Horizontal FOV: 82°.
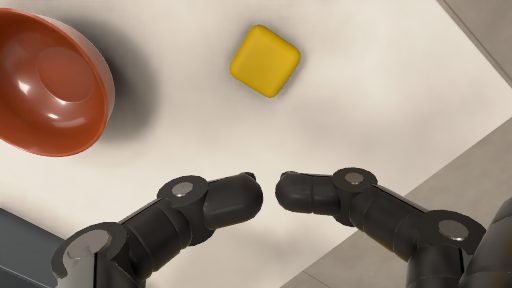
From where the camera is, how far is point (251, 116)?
0.265m

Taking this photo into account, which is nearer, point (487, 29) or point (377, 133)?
point (377, 133)

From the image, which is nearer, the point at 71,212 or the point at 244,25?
the point at 244,25

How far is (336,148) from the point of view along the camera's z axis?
0.278 m

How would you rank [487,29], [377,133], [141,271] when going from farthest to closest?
[487,29], [377,133], [141,271]

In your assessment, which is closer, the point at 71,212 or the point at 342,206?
the point at 342,206

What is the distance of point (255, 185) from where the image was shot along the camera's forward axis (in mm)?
113

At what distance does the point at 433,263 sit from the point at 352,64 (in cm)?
19.6

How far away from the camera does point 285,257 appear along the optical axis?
349mm

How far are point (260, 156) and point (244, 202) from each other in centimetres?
17.6

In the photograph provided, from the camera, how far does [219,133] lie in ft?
0.899

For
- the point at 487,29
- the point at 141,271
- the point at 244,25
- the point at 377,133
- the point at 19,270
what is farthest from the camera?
the point at 487,29

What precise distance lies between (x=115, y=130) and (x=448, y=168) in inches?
52.06

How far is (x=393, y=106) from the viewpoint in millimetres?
257

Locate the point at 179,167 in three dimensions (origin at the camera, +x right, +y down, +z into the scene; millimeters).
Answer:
(-76, 23, 293)

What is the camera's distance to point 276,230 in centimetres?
32.9

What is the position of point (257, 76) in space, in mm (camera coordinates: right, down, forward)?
(1, -52, 227)

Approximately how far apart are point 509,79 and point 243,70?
1223 mm

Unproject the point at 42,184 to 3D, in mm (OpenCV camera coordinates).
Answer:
(-223, 42, 308)

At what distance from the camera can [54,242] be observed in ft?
1.097

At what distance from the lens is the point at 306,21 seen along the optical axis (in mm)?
226

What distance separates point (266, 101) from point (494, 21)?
42.80 inches
